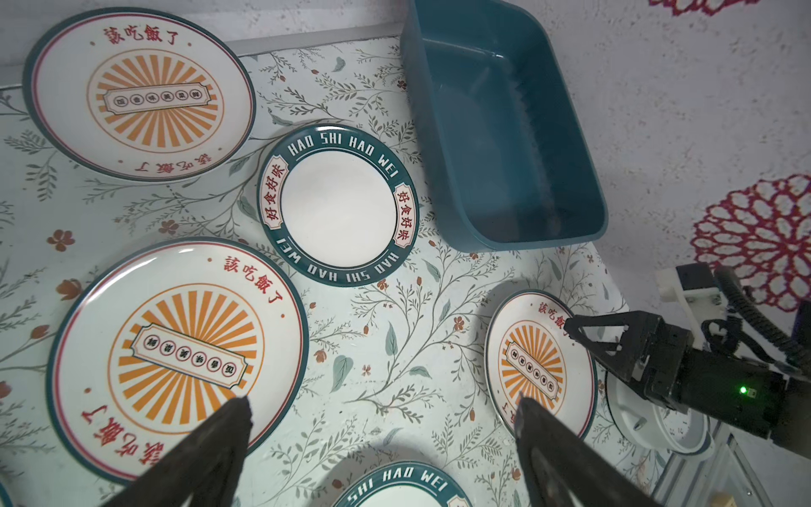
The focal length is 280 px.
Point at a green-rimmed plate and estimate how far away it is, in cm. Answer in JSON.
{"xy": [339, 206], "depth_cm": 32.8}
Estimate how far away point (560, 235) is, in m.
0.415
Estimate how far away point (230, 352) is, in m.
0.251
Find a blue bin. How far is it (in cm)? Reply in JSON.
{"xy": [516, 194], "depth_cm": 42.8}
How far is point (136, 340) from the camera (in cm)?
23.1
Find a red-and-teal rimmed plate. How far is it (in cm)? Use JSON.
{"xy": [170, 331], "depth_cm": 24.0}
